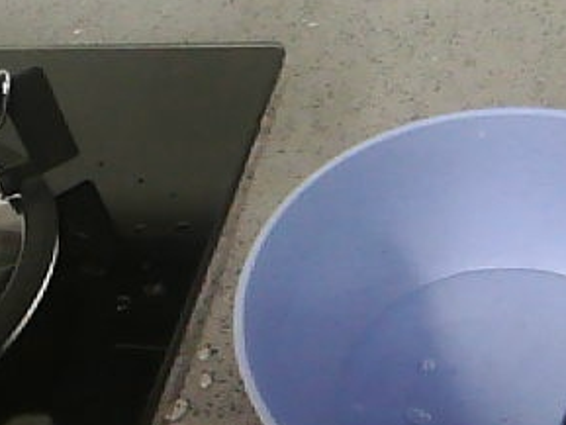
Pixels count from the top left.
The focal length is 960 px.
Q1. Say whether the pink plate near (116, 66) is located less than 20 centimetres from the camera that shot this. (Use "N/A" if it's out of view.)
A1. N/A

Q2. Find the light blue bowl. Give the pixel, then the depth in centimetres. (Use "N/A" if it's out of view.)
A2. (519, 333), 31.8 centimetres

Q3. Between the spot at (406, 414) and the spot at (275, 79), which is nearer the lens?
A3. spot at (406, 414)

